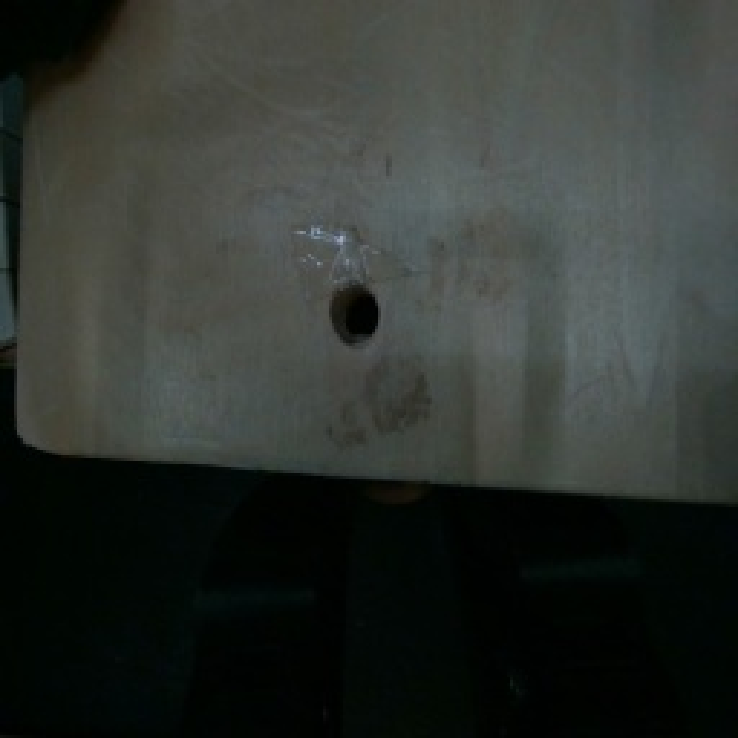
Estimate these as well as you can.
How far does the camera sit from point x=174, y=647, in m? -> 0.193 metres
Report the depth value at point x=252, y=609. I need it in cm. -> 7.1 centimetres
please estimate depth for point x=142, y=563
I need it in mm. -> 197 millimetres
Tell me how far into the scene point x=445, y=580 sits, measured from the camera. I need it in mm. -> 172 millimetres
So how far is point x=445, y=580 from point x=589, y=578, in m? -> 0.107 metres
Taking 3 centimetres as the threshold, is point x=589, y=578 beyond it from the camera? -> yep
